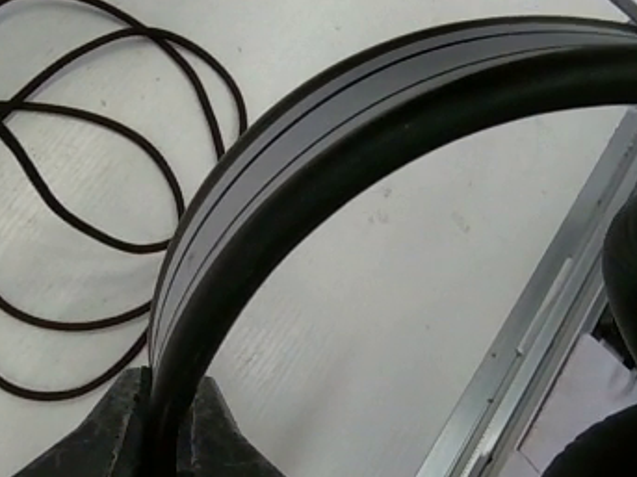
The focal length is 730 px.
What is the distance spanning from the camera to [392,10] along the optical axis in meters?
0.469

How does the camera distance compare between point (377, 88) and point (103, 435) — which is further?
point (377, 88)

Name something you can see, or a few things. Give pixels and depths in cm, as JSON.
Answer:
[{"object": "metal rail", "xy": [546, 320], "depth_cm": 47.2}, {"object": "black headband", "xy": [400, 99], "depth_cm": 11.3}]

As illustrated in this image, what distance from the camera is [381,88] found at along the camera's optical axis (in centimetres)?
12.2

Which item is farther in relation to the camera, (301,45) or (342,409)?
(301,45)

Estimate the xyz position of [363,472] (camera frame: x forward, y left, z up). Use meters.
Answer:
(0.399, -0.025, -0.128)

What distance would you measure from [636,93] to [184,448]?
0.265 ft

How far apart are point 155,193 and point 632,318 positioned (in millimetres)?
259

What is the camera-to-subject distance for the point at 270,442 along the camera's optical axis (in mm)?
379

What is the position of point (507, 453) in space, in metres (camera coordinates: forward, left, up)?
(0.440, -0.110, -0.127)

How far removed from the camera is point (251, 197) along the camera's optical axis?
0.391 feet

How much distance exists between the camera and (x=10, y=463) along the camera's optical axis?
32.0 centimetres

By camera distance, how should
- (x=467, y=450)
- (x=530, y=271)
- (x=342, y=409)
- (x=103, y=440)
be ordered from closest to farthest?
1. (x=103, y=440)
2. (x=342, y=409)
3. (x=467, y=450)
4. (x=530, y=271)

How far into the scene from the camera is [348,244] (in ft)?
1.387

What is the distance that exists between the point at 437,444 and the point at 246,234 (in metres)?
0.345

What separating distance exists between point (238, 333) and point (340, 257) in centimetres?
7.6

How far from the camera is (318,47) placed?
440 millimetres

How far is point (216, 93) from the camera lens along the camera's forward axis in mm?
406
